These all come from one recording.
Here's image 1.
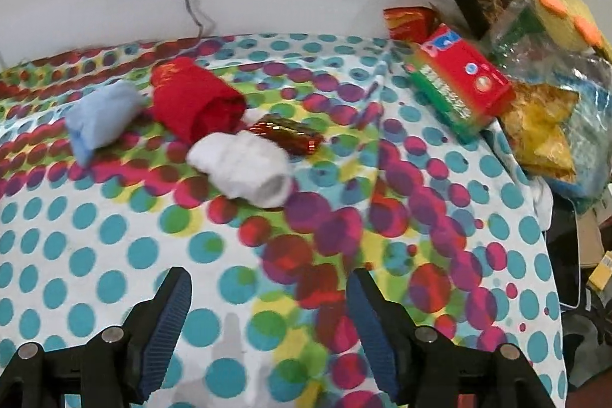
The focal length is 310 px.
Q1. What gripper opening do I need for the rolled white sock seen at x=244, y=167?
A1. 4.4 cm

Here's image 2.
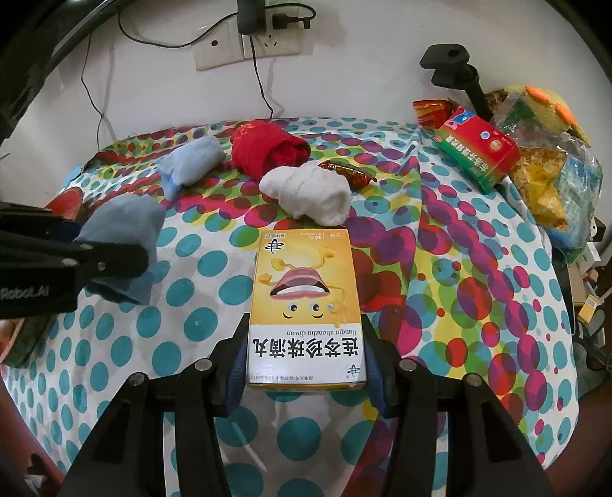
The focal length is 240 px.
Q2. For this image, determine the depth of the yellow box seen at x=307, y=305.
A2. 10.3 cm

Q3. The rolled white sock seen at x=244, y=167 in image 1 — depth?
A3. 18.1 cm

